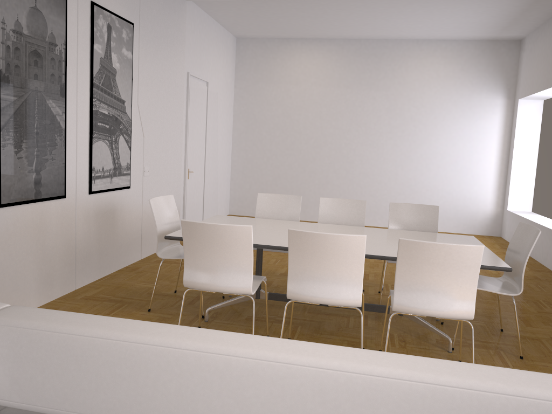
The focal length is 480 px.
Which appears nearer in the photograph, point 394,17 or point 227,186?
point 394,17

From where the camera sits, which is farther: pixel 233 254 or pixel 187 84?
pixel 187 84

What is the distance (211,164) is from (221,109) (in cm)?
110

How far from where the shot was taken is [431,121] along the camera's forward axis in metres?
8.80

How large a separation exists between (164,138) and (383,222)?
4775 mm

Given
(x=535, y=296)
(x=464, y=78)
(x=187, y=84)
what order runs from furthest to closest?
1. (x=464, y=78)
2. (x=187, y=84)
3. (x=535, y=296)

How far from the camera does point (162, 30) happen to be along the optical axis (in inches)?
230

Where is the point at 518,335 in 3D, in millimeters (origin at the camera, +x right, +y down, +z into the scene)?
(1741, 993, 3426)

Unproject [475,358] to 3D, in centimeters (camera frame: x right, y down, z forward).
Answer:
(141, 115, 339)

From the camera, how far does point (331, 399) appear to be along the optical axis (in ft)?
4.10

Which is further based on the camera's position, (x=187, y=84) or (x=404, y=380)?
(x=187, y=84)

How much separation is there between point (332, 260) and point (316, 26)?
6219mm

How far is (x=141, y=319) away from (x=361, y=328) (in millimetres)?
1803

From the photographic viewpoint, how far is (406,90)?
29.0 ft

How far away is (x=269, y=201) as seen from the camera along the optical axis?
16.5 ft

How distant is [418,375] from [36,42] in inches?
146

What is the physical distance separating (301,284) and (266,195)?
7.00ft

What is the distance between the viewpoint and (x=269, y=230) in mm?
3978

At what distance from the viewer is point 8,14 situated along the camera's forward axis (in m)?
3.40

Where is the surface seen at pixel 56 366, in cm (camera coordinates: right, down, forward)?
(-64, 50, 140)

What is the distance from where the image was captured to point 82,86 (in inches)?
171

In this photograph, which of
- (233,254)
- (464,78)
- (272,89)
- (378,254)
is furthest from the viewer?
(272,89)

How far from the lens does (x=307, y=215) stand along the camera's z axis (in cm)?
942
